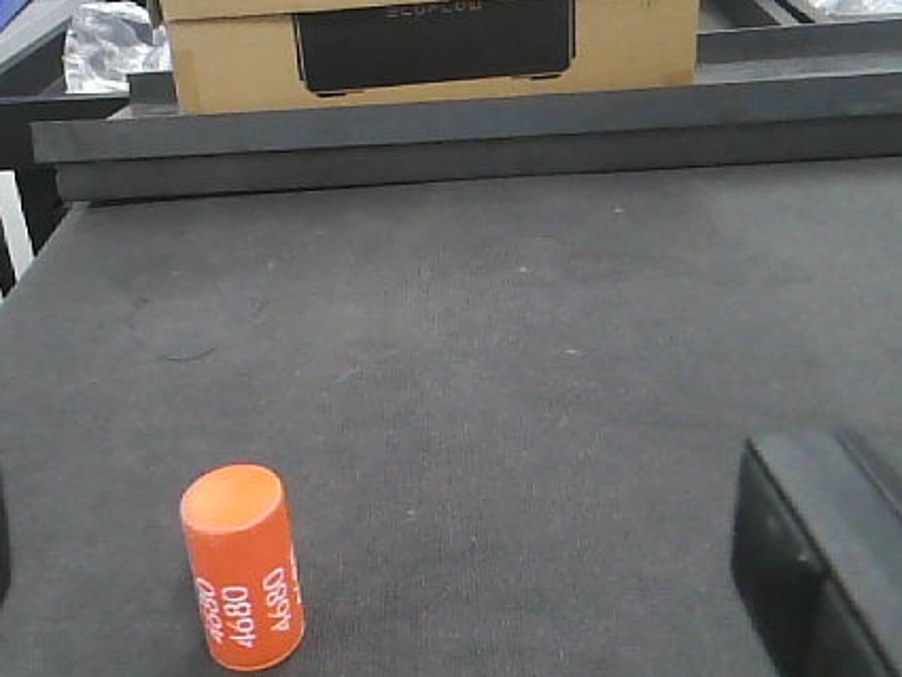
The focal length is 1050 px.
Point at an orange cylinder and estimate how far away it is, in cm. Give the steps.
Location: (236, 510)
Edges: (226, 468), (264, 666)
Span in pixels = √((264 - 226)² + (666 - 468)²) = 202 px
Physical span ≈ 8.8 cm
Depth = focal length × physical span / span in pixels = 1050 × 8.8 / 202 = 45.7 cm
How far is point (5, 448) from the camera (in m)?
0.647
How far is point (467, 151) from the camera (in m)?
0.925
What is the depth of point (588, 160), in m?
0.925
